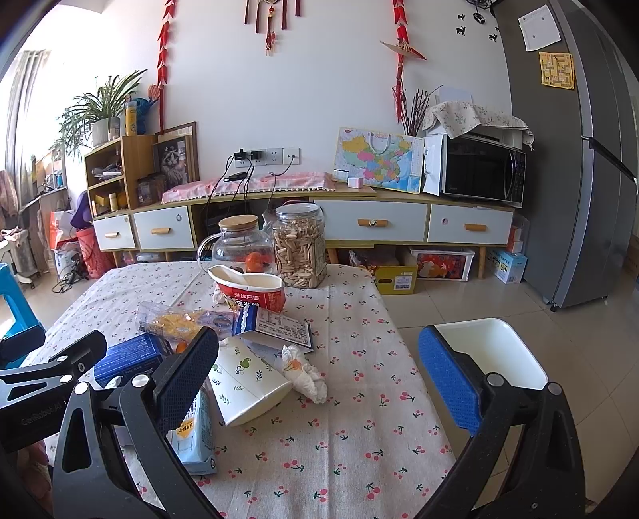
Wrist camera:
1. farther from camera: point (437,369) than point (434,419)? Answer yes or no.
no
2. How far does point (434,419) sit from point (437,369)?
around 20.2 centimeters
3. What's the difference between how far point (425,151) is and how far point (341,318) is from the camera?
around 59.0 centimeters
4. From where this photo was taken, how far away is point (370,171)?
around 108.4 centimeters
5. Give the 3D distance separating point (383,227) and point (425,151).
around 42.7 centimeters
